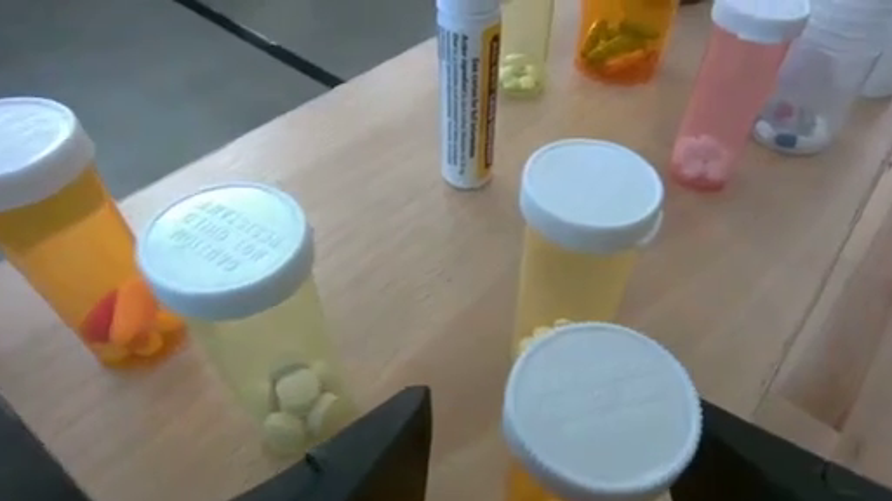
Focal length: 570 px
Input: Vertically, in the gripper's view, how far is the shelf board at x=379, y=261 from the jaws' center line?
Output: 0.012 m up
Input: Vertically, in the gripper's view, how far is the orange bottle at x=49, y=227 from the jaws' center line?
Output: 0.034 m up
Input: Which way is the white cap at x=597, y=427 from the fingertips, left or right, and how far?
Output: 0.002 m to the right
Input: how far in front of the tool tip is the orange bottle at x=49, y=227, along the approach
Output: 0.015 m
